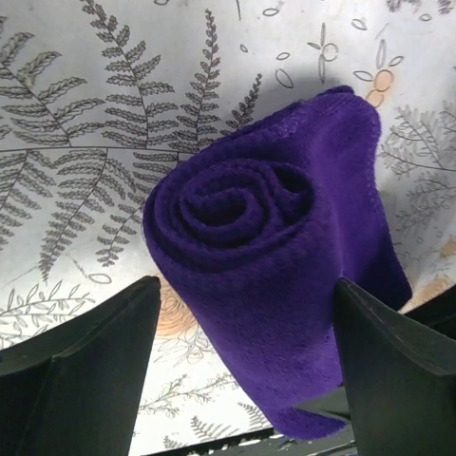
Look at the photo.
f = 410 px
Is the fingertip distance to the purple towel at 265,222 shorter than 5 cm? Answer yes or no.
Yes.

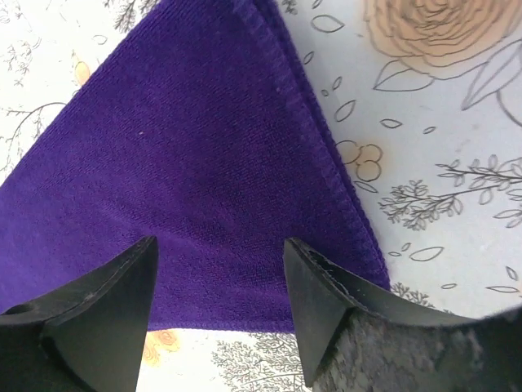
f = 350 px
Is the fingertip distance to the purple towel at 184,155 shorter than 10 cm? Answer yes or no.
Yes.

